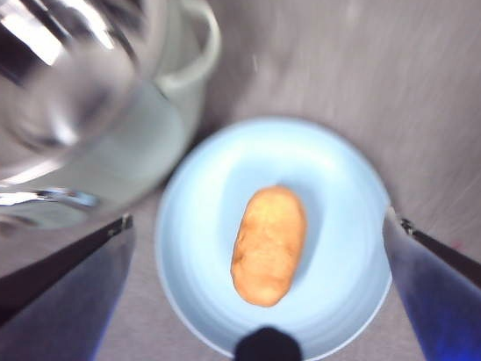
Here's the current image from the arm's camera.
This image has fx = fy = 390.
the potato width estimate (meters) = 0.052
the lid observed depth (meters) = 0.403
nearer the camera, the plate or the potato = potato
the potato overall length (meters) = 0.093
